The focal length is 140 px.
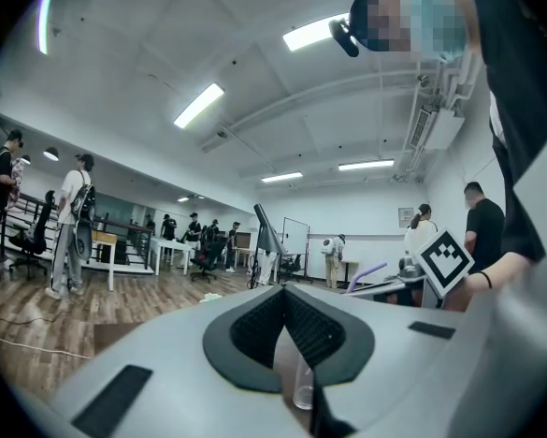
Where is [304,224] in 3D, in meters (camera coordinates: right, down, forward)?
(0.900, 0.152, 4.049)

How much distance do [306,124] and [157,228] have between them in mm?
5900

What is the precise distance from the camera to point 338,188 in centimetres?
408.3

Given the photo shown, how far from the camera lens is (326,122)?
2.383 metres

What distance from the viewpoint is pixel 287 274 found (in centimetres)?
398.2

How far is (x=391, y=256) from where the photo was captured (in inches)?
120.69

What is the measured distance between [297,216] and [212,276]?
3094mm

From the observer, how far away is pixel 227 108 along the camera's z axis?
240.6 cm

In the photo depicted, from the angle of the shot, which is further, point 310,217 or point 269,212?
point 269,212

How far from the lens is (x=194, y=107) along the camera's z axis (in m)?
1.606

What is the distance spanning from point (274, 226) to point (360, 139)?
12.067ft

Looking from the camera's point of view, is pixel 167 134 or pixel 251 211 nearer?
pixel 167 134

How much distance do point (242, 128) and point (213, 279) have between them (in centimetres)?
358.0

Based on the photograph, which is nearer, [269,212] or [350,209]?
[350,209]

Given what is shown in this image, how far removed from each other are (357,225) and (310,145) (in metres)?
2.531

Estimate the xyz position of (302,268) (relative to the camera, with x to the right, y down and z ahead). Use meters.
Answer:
(0.877, 1.507, 4.132)

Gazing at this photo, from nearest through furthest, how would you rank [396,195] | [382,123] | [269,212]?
[382,123], [396,195], [269,212]

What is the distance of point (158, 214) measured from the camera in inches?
179.76

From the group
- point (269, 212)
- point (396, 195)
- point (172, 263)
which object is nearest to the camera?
point (396, 195)

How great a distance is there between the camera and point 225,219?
553.7cm

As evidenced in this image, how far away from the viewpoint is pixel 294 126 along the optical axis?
2687 mm

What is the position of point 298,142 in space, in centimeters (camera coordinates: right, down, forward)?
(60.0, -184.9, 312.5)

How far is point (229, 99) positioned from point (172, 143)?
183.5 cm
